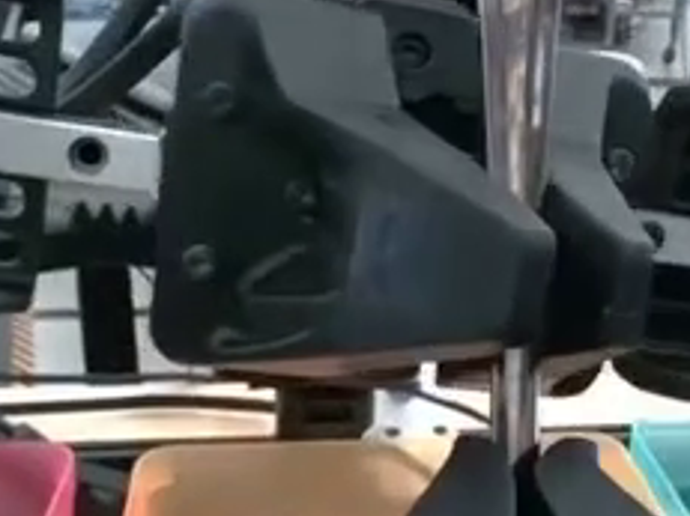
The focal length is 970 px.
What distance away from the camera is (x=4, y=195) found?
6.64 inches

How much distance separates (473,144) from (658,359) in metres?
0.06

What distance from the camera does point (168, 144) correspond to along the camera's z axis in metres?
0.15

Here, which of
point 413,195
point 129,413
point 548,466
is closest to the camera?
point 548,466

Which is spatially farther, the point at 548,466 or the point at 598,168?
the point at 598,168

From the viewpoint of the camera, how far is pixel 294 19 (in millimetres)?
148

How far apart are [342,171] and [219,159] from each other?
0.077 feet

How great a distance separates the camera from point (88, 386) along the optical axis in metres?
0.67

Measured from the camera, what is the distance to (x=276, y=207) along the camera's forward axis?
150 mm

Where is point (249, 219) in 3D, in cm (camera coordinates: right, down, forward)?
(-1.4, -0.6, 14.9)

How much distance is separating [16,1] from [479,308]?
10.2 cm

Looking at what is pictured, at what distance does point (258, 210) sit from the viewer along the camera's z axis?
149 millimetres

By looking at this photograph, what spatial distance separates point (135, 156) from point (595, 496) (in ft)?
0.33

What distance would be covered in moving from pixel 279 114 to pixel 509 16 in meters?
0.05

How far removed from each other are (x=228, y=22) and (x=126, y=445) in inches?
18.66

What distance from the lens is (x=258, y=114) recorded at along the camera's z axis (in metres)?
0.15

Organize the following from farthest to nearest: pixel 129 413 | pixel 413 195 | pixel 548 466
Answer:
pixel 129 413, pixel 413 195, pixel 548 466

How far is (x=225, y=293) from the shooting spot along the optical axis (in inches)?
5.92

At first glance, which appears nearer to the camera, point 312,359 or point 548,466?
point 548,466

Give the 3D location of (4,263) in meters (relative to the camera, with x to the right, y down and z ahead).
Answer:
(-0.058, 0.001, 0.171)

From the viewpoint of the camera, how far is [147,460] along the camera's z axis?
493 mm

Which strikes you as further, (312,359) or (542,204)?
(312,359)

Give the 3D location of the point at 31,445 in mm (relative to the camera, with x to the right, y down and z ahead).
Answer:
(-158, 96, 499)
